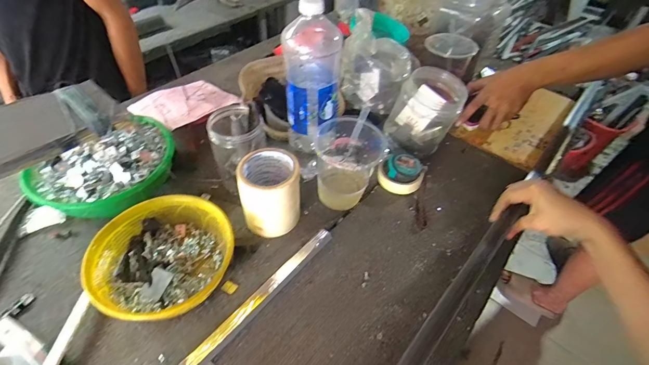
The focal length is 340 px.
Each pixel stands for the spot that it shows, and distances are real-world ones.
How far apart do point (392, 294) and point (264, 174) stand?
284 mm

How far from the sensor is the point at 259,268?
53.9cm

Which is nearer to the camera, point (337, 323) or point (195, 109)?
point (337, 323)

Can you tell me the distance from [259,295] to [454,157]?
48.9 centimetres

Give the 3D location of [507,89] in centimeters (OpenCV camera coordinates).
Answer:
(37.4, -19.1, 69.7)

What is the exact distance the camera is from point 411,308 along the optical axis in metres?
0.507

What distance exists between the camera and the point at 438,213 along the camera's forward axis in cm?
63.4

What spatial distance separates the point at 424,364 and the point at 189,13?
1749 mm

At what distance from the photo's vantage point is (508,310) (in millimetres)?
1700

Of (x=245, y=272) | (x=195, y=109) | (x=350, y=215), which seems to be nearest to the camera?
(x=245, y=272)

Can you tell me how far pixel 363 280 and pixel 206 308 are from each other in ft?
0.771

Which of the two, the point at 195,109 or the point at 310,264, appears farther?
the point at 195,109

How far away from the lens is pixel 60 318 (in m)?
0.472

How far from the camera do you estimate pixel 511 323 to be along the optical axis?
165.8 centimetres

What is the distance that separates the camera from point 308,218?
0.609 meters

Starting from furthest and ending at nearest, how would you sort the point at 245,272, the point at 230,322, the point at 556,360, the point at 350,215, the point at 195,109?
the point at 556,360, the point at 195,109, the point at 350,215, the point at 245,272, the point at 230,322

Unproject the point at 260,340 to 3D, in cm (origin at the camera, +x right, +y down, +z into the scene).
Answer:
(-8.6, 21.4, 46.1)

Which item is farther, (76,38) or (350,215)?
(76,38)

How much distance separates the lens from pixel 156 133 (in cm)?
65.0

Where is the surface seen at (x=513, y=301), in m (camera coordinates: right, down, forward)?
(0.968, 0.610, 1.750)

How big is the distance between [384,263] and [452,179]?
0.807 feet

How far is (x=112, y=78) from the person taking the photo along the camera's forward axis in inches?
36.58

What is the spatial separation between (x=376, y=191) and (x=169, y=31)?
1357 mm
